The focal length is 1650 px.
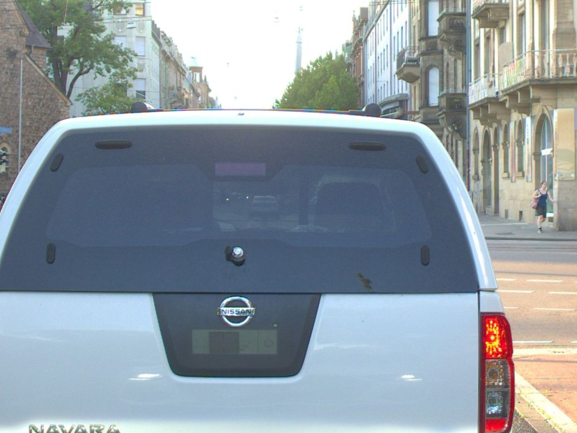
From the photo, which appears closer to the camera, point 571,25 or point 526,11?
point 571,25

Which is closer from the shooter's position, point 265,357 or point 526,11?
point 265,357

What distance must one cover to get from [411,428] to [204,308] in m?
0.73

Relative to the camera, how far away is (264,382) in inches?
198

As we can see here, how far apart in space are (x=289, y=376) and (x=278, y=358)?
0.07 meters

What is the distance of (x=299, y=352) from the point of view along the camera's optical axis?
16.4 ft

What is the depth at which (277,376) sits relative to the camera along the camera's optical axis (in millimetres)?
5062

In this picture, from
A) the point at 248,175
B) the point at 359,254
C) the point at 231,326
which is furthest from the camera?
the point at 359,254

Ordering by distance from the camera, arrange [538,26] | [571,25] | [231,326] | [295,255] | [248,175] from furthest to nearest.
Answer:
[538,26] > [571,25] > [295,255] > [248,175] > [231,326]

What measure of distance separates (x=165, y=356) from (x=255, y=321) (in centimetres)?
29

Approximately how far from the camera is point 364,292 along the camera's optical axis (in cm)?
505

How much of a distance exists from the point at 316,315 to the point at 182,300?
0.41m

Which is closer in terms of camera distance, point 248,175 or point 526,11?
point 248,175

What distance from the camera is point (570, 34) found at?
168 feet

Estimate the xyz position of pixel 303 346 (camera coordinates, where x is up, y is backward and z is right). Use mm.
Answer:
(-393, -5032, 46)

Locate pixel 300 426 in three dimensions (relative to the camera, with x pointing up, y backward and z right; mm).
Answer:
(-631, -5022, 36)

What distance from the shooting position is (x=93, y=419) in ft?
16.7

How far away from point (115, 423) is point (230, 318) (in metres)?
0.47

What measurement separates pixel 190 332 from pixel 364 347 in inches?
21.0

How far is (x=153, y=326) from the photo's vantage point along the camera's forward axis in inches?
199

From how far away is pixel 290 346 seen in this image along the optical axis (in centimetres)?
501

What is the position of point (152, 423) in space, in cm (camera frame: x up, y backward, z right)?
(-62, -503, -41)

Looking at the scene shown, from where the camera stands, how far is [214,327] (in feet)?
16.6
